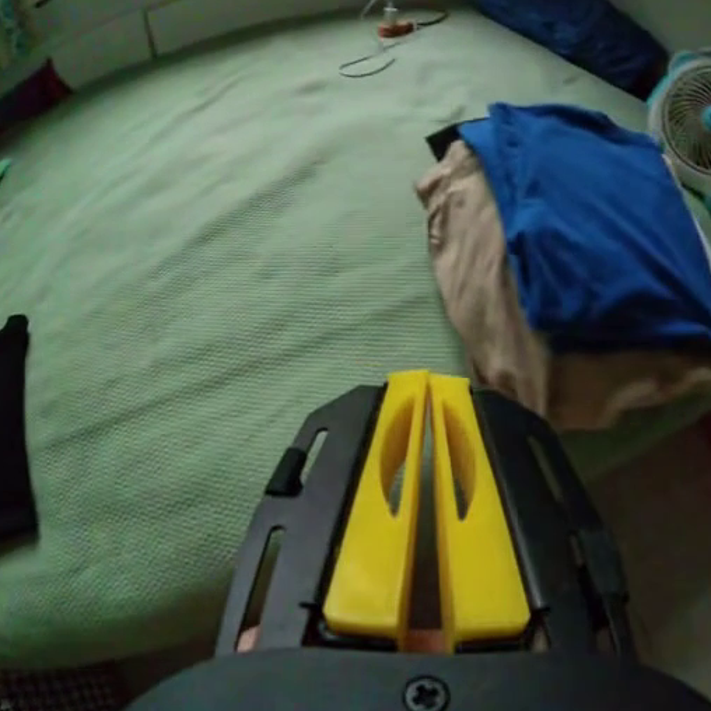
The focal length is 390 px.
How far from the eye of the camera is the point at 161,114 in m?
1.038

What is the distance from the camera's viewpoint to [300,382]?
1.755 feet

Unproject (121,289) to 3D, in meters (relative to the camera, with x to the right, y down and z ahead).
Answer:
(-0.430, -0.127, 0.657)

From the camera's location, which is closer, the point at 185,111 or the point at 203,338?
the point at 203,338

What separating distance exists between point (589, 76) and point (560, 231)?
117.1 cm

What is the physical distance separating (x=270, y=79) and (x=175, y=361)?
0.990 meters

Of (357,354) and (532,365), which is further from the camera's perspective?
(357,354)

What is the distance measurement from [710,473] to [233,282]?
58.52 inches

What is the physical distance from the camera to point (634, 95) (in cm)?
91.8

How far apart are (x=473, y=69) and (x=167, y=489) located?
129.1 centimetres

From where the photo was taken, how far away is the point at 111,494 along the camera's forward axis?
0.483 m

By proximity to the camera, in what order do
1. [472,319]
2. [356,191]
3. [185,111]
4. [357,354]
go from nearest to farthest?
1. [472,319]
2. [357,354]
3. [356,191]
4. [185,111]

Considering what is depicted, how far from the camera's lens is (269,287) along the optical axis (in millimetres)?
622

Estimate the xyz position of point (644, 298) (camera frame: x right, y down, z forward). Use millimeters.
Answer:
(283, -65, 319)

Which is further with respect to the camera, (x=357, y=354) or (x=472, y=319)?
(x=357, y=354)

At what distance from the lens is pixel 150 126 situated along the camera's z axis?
0.999 m

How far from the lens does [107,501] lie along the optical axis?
0.479m

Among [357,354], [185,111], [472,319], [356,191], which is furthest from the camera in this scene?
[185,111]

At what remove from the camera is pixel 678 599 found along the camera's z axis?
751 millimetres

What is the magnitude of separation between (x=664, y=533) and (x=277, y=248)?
129.3 centimetres

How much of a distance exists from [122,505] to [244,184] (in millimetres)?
620

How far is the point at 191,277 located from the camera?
2.153 feet

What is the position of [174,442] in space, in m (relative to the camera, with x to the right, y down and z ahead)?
(-0.256, 0.114, 0.514)
